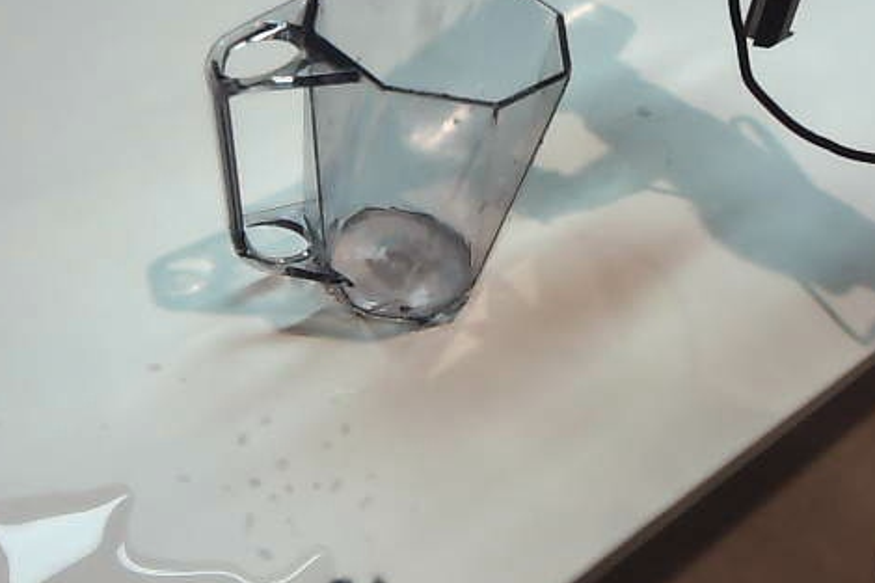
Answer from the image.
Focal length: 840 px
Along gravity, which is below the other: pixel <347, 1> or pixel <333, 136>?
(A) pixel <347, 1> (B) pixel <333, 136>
B
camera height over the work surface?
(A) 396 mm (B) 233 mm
B
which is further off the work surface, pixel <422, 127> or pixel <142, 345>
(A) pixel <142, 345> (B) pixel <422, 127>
B
